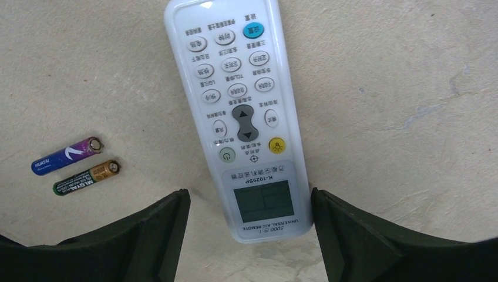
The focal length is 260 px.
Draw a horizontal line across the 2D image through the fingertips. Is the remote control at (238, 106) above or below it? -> above
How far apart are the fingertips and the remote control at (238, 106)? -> ~2.1in
